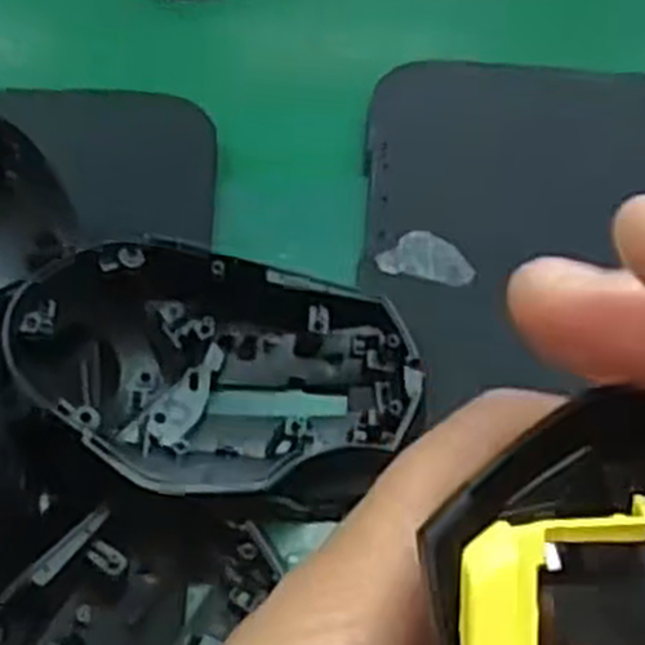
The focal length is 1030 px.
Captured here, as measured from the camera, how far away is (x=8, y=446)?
0.289 metres

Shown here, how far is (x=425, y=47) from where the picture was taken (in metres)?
0.929

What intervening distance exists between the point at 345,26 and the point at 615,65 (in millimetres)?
238

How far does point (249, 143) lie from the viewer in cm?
93.9

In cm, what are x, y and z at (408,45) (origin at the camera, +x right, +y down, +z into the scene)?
(7.7, -25.1, 92.9)

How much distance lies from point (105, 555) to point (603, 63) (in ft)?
2.433

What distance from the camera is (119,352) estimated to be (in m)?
0.309

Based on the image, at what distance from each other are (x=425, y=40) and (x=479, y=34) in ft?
0.158

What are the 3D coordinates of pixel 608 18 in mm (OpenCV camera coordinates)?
(242, -258, 877)

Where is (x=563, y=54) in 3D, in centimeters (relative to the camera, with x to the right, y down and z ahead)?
(20.9, -23.3, 89.6)

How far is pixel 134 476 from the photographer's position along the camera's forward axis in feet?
0.854

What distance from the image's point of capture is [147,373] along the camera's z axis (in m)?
0.310

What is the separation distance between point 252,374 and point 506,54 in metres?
0.676

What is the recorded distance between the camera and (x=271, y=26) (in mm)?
905

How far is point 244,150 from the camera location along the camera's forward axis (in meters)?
0.941

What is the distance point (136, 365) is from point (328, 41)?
672 millimetres

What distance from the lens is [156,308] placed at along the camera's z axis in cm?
30.9

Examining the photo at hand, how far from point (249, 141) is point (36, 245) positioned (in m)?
0.635
